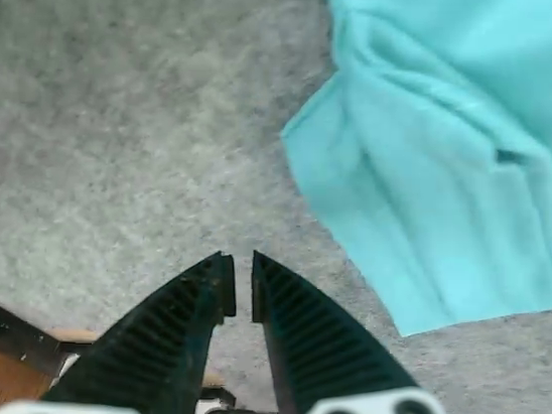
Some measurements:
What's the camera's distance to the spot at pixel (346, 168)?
approx. 14.6 cm

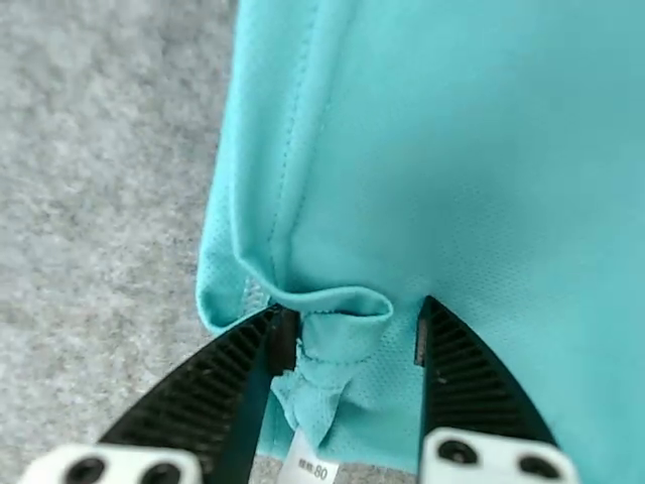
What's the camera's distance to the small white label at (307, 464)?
approx. 13.8 cm

